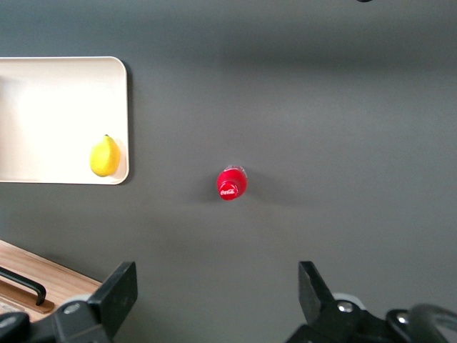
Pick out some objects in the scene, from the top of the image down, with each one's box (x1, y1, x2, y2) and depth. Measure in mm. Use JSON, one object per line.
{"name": "white rectangular tray", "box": [0, 56, 129, 184], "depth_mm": 585}
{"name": "yellow pear", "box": [90, 134, 121, 177], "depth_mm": 546}
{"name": "red coca-cola bottle", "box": [216, 166, 247, 201], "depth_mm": 400}
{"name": "wooden board", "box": [0, 240, 101, 322], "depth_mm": 564}

